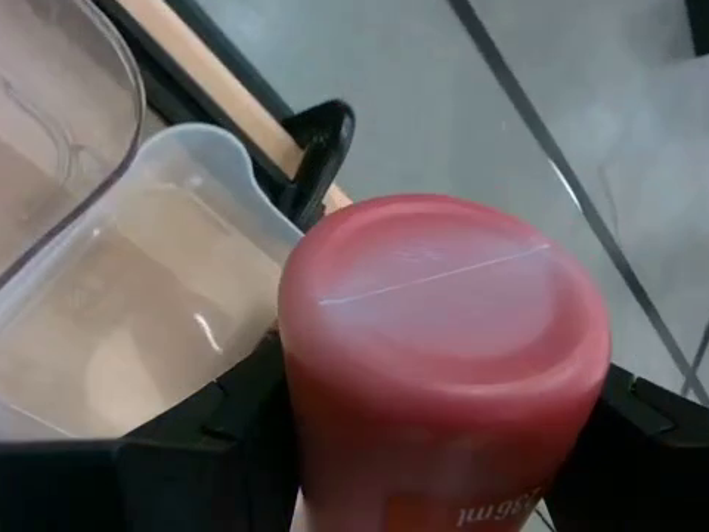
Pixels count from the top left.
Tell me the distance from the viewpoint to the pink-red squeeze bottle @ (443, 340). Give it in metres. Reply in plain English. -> The distance between the lens and the pink-red squeeze bottle @ (443, 340) is 0.06 meters.
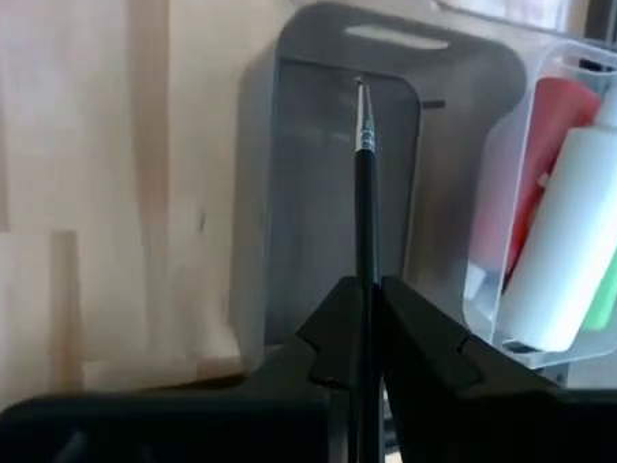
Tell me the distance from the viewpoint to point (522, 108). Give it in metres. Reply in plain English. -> The distance between the lens and point (522, 108) is 0.23 meters.
